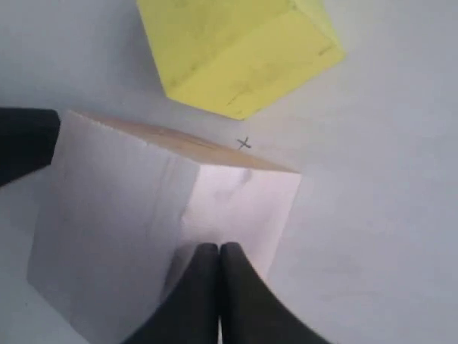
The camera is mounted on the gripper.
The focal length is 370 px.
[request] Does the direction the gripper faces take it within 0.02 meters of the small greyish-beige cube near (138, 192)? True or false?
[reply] False.
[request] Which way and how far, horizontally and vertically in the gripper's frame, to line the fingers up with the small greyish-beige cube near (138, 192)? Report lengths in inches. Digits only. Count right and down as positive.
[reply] (-1.1, -0.8)
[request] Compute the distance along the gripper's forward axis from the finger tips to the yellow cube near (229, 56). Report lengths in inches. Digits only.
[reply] 1.7
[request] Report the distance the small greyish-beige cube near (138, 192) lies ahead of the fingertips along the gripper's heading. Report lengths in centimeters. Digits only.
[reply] 1.7
